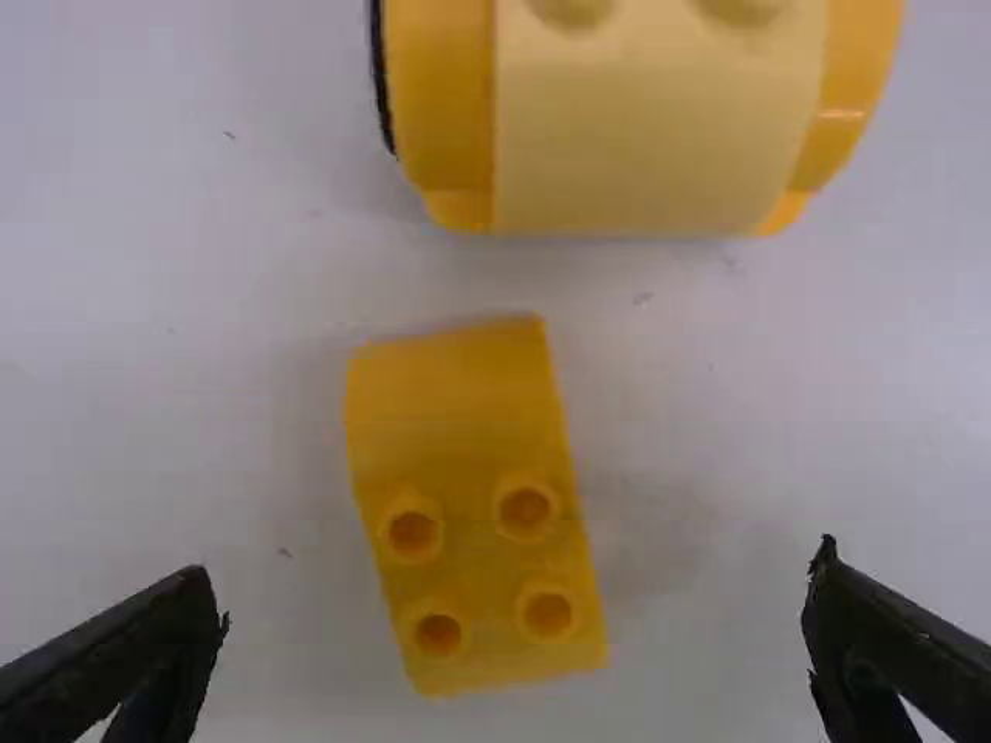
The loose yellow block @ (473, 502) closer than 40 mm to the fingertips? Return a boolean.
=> true
